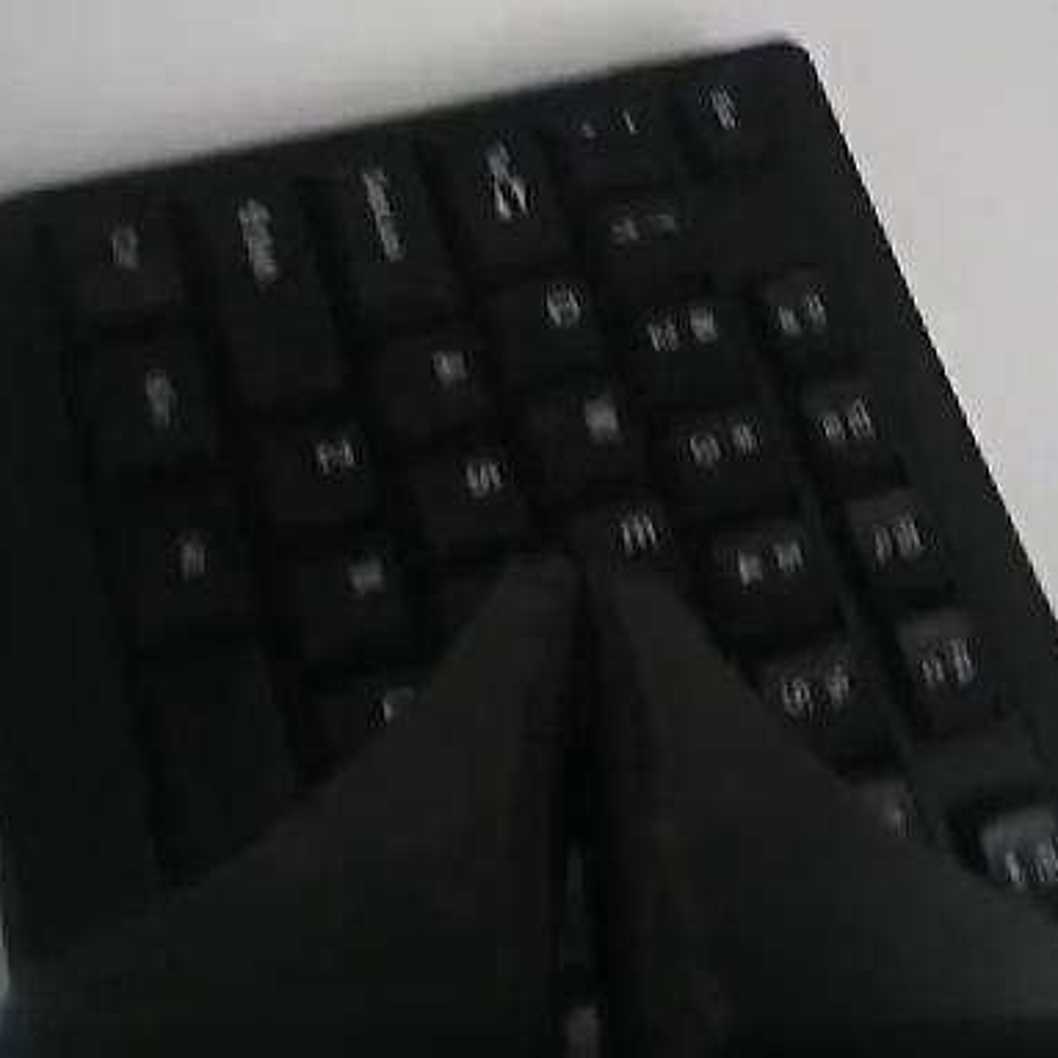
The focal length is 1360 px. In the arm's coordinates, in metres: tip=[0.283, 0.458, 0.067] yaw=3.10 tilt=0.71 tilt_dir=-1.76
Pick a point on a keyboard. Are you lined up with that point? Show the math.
Keyboard: pixel (277, 388)
Where the gripper would land if lowered straight down: (489, 765)
Gap right in the picture ≈ -0.033 m
Gap up in the picture ≈ 0.050 m
Picture right, in the arm's axes = (cos(yaw), sin(yaw)) = (cos(3.10), sin(3.10)) = (-0.999, 0.042)
Picture up, in the arm's axes = (-sin(yaw), cos(yaw)) = (-0.042, -0.999)
Move = gap right × picture right + gap up × picture up = -0.033 × (-0.999, 0.042) + 0.050 × (-0.042, -0.999) = (0.031, -0.051) m
Goal = tip + move = (0.283, 0.458) + (0.031, -0.051) = (0.314, 0.407) m
Length of the move = √(0.031² + (-0.051)²) = 0.060 m
Lined up (within 0.02 m)? 0.060 ≥ 0.02, so no
